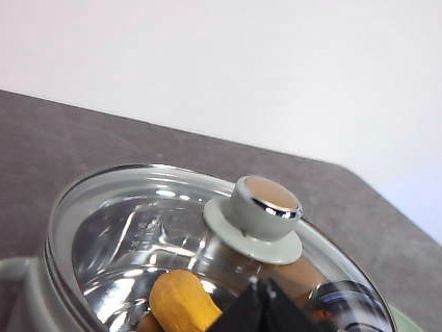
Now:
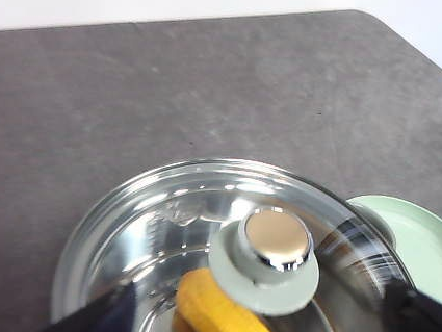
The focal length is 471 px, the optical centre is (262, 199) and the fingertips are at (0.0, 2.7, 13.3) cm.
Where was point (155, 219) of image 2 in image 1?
[147, 222]
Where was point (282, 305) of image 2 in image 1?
[266, 256]
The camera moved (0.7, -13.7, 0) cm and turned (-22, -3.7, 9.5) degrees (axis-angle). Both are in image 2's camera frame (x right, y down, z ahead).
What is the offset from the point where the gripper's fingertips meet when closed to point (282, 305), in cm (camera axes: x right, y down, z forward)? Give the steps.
In image 1: (266, 256)
Lens distortion: small
With the camera's turn undone = (266, 256) rotated by (22, 3.7, -9.5) degrees = (291, 68)
Parallax in y = 68 - 305 = -237 px
Pixels from centre = 68 - 199 = -131 px
Depth = (focal length * move down - pixels from centre * move ahead) / parallax = (471 * (-13.7) - (-131) * 0) / (-237) = (-6452.7 - 0) / (-237) = -6452.7 / (-237) = 27.2 cm
Right of the camera = (x - centre x) * depth / focal length = (282 - 262) * 27.2 / 471 = 1.2 cm
Down from the camera = (y - centre y) * depth / focal length = (305 - 199) * 27.2 / 471 = 6.1 cm
Offset = (right, down, depth) - fingertips = (1.2, 6.1, 27.2) - (0.0, 2.7, 13.3) = (1.2, 3.4, 13.9) cm
Between the fingers? no
